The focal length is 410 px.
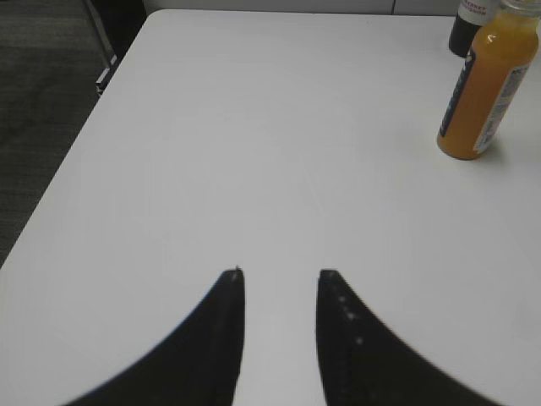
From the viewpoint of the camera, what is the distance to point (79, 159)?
49.7cm

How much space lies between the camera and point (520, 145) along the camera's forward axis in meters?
0.467

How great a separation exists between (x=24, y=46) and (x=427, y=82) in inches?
77.93

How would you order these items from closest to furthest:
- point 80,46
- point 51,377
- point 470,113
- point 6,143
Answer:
point 51,377
point 470,113
point 6,143
point 80,46

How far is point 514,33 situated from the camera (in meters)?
0.358

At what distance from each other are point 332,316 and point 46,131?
1.665 metres

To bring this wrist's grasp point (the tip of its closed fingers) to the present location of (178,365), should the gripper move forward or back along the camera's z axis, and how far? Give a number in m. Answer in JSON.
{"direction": "back", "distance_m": 0.048}

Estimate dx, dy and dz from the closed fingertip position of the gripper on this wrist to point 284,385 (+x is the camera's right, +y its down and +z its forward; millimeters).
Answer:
(7, 118, 203)

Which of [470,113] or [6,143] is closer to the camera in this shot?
[470,113]

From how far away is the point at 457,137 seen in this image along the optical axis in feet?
1.462

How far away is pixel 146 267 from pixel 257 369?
0.143 m

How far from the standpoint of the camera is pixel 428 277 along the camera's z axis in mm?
373

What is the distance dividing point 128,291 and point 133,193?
0.119m

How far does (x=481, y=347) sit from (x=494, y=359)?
1.2 cm

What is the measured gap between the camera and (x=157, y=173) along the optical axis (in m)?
0.474

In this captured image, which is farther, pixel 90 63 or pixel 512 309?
pixel 90 63

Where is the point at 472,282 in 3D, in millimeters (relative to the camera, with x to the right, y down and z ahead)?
(174, 80, 367)

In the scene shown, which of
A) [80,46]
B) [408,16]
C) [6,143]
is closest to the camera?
[408,16]

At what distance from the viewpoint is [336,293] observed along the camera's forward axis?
10.1cm

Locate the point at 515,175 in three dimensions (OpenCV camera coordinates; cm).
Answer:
(25.5, -1.6, 44.1)

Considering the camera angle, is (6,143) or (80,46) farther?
(80,46)

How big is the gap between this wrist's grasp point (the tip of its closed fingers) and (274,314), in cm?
25.1

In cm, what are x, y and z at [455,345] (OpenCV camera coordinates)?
(14.5, 12.3, 33.4)

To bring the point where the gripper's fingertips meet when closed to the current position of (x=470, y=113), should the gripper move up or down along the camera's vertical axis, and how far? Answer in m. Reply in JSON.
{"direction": "up", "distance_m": 0.110}

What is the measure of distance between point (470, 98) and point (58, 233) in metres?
0.435

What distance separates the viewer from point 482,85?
1.292ft

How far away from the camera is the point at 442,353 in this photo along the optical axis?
12.99 inches
